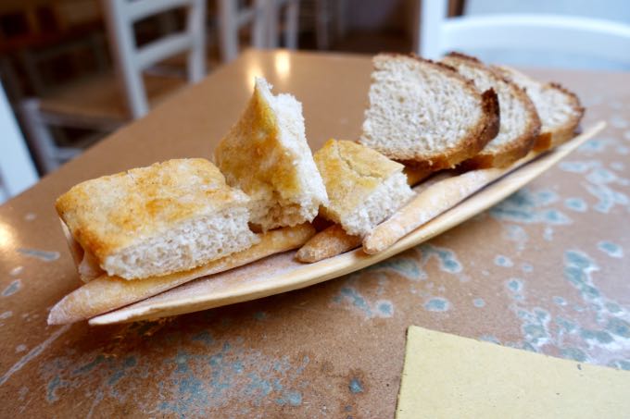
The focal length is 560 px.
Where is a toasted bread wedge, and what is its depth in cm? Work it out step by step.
Pixel: (157, 219)
Opposite edges: (65, 223), (248, 214)
Apparent size = sqrt((248 - 65)^2 + (223 - 214)^2) = 183 px
Physical size ≈ 9.1 cm
Distance = focal length * physical size / apparent size = 560 * 9.1 / 183 = 27.8 cm
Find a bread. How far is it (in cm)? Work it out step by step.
Pixel: (156, 285)
Opposite edges: (48, 316), (313, 231)
Apparent size = sqrt((313 - 48)^2 + (316 - 231)^2) = 278 px
Physical size ≈ 13.3 cm
Distance = focal length * physical size / apparent size = 560 * 13.3 / 278 = 26.8 cm
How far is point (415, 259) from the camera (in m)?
0.348
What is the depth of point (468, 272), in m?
0.337
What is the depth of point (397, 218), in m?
0.312
